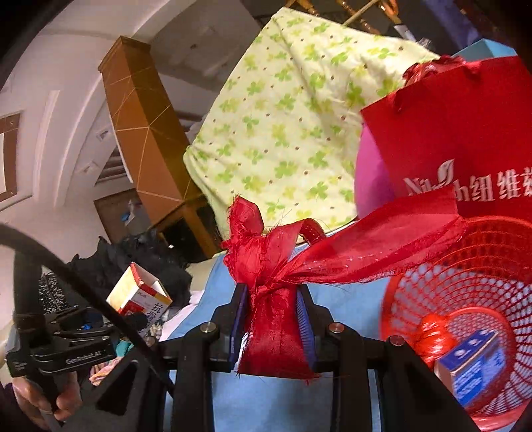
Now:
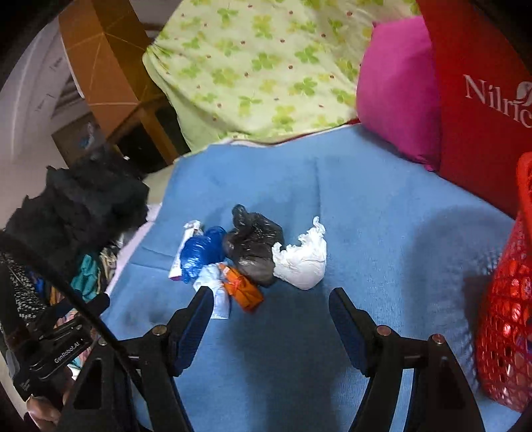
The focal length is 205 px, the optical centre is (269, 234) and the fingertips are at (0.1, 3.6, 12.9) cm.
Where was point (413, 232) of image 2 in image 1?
[376, 308]
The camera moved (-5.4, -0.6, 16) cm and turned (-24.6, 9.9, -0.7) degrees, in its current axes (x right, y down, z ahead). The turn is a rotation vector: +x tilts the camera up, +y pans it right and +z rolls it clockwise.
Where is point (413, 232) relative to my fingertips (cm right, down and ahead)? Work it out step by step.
In image 1: (376, 308)
Lens distortion: too large to triangulate
Depth by eye ≈ 21.2 cm
Right of the camera ≈ 18.1 cm
Down from the camera ≈ -0.3 cm
From the fingertips = (right, down, depth) - fingertips = (18.1, -0.3, 21.2) - (0.1, 3.6, 12.9) = (18.0, -3.9, 8.3) cm
If I closed now, would that point be between the fingertips? no
